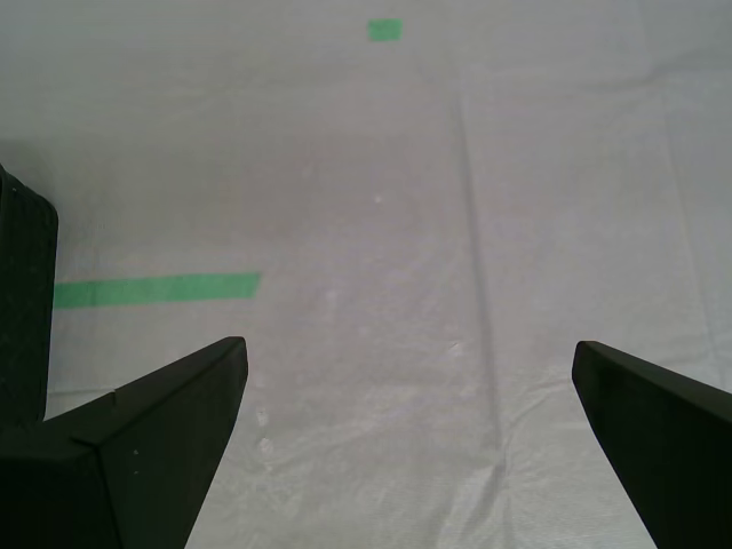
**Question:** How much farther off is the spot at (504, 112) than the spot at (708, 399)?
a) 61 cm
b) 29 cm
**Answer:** b

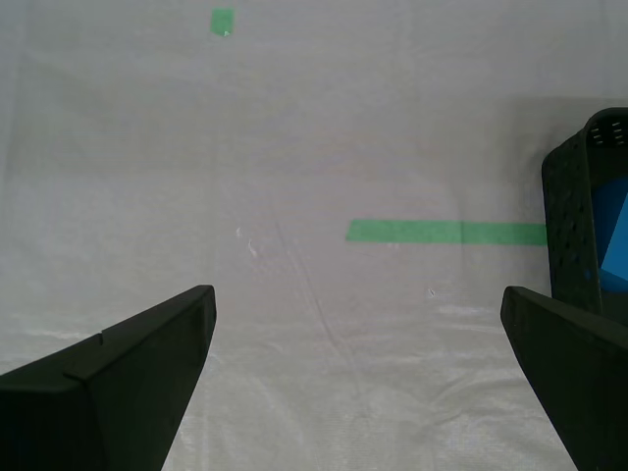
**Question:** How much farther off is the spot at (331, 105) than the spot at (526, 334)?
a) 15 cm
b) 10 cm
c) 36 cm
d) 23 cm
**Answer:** d

